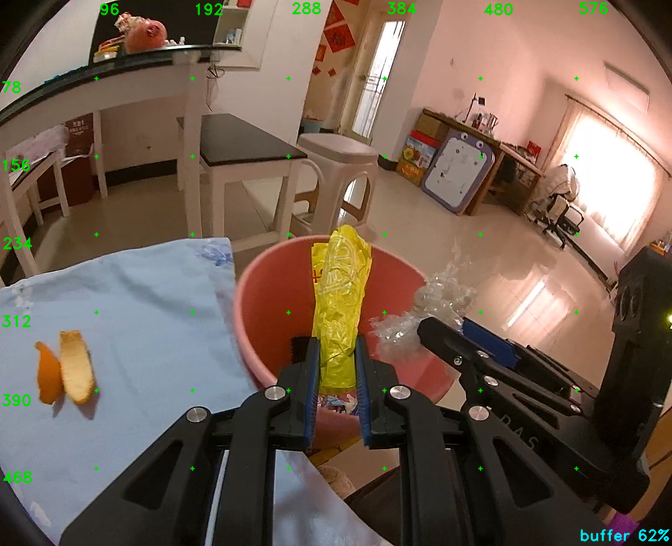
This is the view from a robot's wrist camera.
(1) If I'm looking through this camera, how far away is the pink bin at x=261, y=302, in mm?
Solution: 258 mm
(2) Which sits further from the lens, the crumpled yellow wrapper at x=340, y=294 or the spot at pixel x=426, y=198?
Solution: The spot at pixel x=426, y=198
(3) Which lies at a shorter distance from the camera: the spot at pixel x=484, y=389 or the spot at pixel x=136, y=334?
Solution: The spot at pixel x=484, y=389
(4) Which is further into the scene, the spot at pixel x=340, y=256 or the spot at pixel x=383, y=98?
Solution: The spot at pixel x=383, y=98
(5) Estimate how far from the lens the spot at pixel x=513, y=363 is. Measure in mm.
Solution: 133 mm
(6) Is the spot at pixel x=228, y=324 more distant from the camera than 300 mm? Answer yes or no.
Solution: No
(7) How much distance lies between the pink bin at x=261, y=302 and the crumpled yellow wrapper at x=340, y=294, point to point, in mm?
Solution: 157 mm
